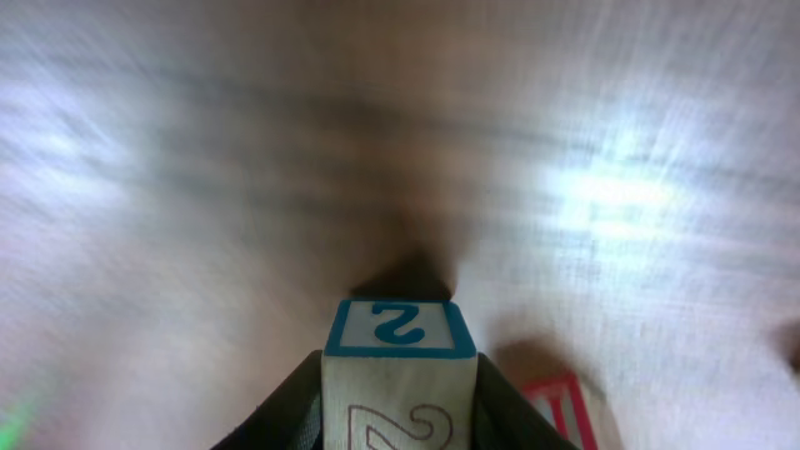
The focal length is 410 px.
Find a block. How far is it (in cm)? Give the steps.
Position in the image: (398, 355)
Opposite edges: (323, 374), (475, 374)
Apparent size = 475 - 323 = 152 px
True size ≈ 2.9 cm
Depth = focal length * true size / apparent size = 410 * 2.9 / 152 = 7.8 cm
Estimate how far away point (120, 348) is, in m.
0.126
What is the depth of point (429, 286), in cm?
9.9
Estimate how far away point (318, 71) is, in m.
0.065
